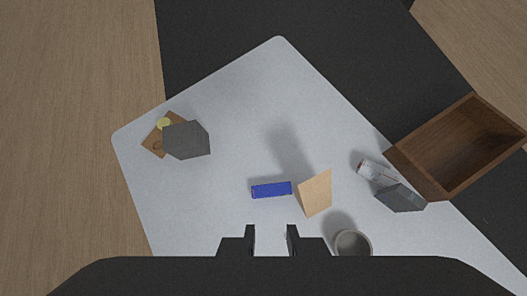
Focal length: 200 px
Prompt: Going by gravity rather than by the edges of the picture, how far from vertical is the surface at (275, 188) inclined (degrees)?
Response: 90

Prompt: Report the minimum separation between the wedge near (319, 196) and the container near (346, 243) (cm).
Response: 3.2

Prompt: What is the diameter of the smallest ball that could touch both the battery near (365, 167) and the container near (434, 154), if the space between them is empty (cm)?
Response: 1.0

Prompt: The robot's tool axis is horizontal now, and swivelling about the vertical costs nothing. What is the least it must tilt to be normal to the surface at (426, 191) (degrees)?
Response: 0

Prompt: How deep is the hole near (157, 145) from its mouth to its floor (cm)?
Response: 0.6

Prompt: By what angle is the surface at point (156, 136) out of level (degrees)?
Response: 1

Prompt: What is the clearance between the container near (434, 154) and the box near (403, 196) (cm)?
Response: 3.4

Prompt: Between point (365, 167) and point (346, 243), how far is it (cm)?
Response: 10.7

